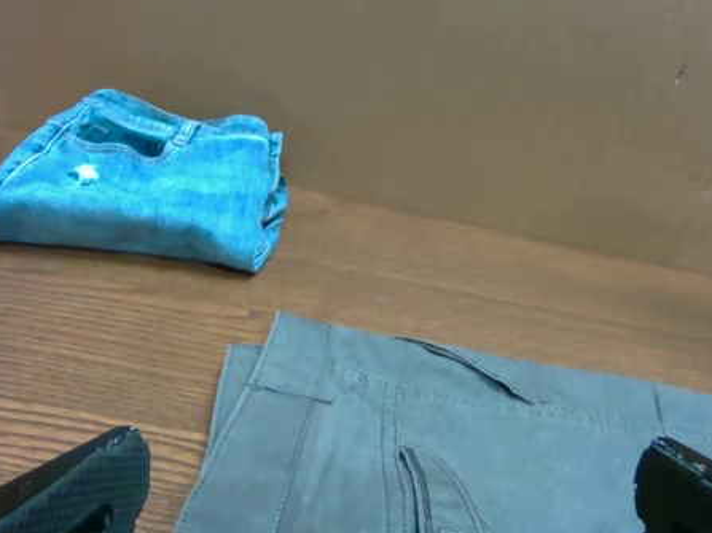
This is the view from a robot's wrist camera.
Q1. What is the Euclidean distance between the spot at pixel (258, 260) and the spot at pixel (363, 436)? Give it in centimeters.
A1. 18.8 cm

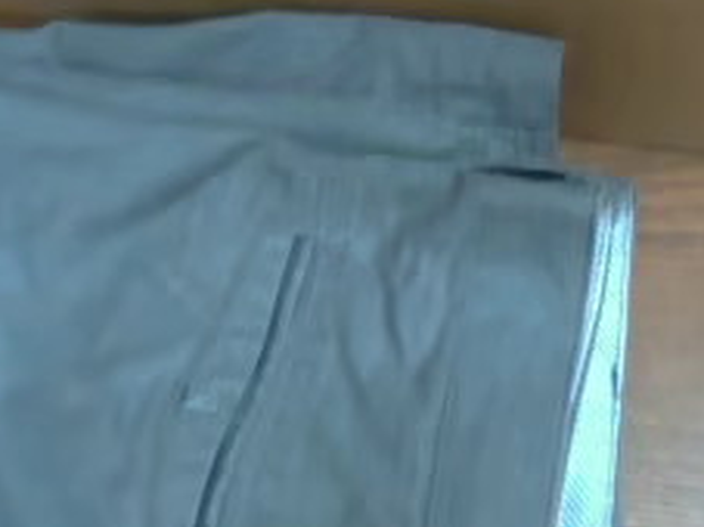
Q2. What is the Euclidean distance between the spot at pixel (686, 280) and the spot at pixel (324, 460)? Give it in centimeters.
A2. 17.8 cm

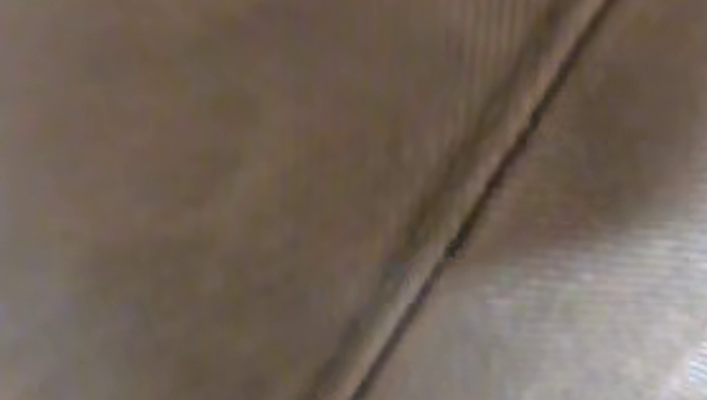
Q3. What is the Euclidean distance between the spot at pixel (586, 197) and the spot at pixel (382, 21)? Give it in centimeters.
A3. 2.8 cm

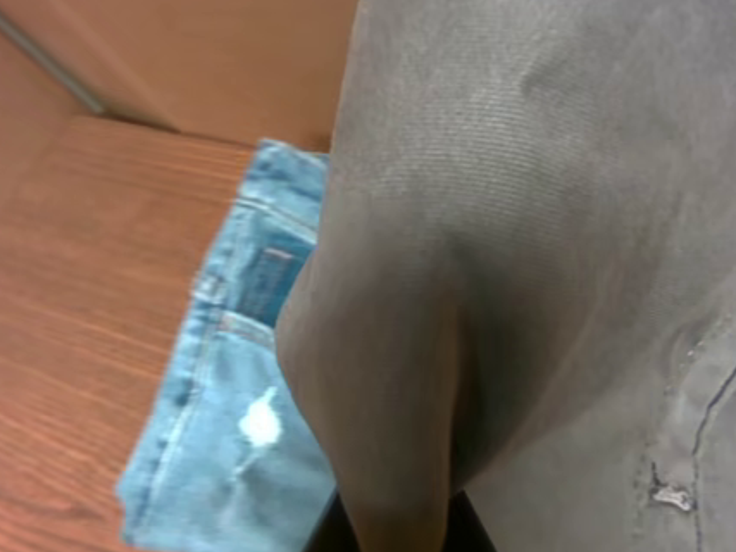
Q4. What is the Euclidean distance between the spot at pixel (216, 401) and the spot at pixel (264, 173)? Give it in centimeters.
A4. 11.8 cm

